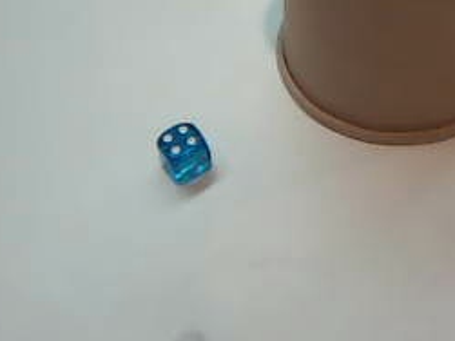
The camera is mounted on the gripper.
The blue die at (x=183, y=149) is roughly 0.5 inches across.
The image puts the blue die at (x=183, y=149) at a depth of 8.6 inches.
